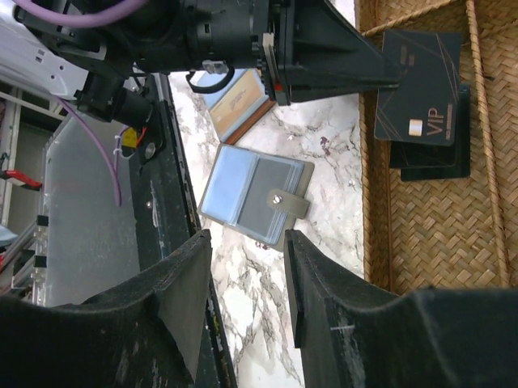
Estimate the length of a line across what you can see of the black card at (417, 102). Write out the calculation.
Real span ≈ 8.3 cm
Edges: (414, 142), (423, 31)
Span in the image = √((423 − 414)² + (142 − 31)²) = 111 px
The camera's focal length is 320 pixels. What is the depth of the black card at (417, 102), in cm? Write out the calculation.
Distance = focal length × real span ÷ span in the image = 320 × 8.3 ÷ 111 = 23.9 cm
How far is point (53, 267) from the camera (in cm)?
74.6
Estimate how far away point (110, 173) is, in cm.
66.5
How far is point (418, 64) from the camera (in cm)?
22.7
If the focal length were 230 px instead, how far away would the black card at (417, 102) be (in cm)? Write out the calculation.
Distance = focal length × real span ÷ span in the image = 230 × 8.3 ÷ 111 = 17.2 cm
